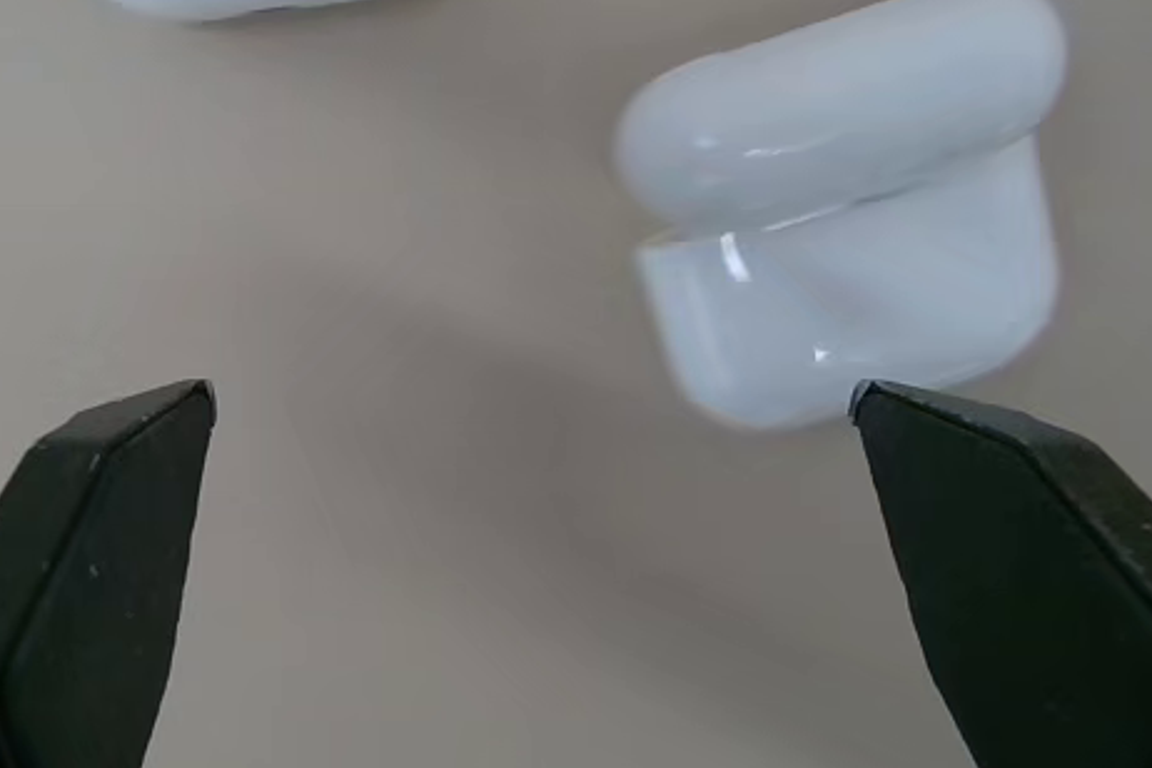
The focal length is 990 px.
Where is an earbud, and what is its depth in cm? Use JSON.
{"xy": [836, 168], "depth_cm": 11.8}
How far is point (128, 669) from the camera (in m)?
0.07
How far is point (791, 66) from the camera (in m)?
0.11
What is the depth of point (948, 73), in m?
0.11
